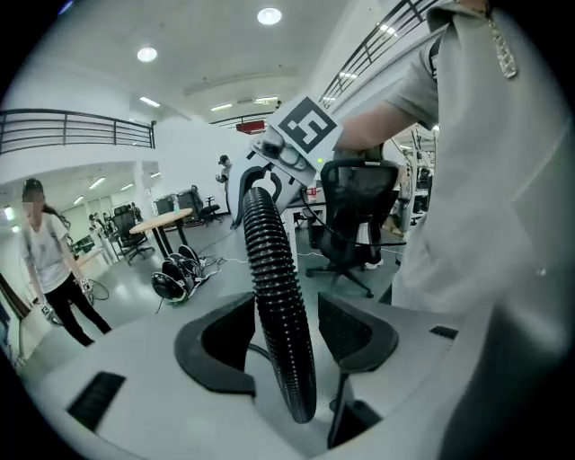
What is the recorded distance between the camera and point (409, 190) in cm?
112.3

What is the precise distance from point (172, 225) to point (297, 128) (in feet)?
16.654

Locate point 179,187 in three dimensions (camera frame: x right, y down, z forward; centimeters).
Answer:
(-360.7, -132.7, 375.3)

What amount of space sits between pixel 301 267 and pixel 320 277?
27.6 cm

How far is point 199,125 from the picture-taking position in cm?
330.5

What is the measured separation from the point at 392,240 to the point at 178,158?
6.066 m

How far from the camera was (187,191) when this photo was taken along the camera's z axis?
3335mm

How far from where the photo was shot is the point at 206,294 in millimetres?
1267

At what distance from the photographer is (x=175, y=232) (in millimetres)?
3462

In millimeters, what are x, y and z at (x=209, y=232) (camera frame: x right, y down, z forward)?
(-1900, 130, 3076)

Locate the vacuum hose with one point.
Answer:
(275, 270)

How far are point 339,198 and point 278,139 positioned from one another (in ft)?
2.381

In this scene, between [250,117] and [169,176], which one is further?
[250,117]

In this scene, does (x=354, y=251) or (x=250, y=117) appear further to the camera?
(x=250, y=117)

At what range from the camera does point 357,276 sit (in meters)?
1.336

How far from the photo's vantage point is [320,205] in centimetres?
121.0

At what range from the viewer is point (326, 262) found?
1.623m

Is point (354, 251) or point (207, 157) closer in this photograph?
point (354, 251)
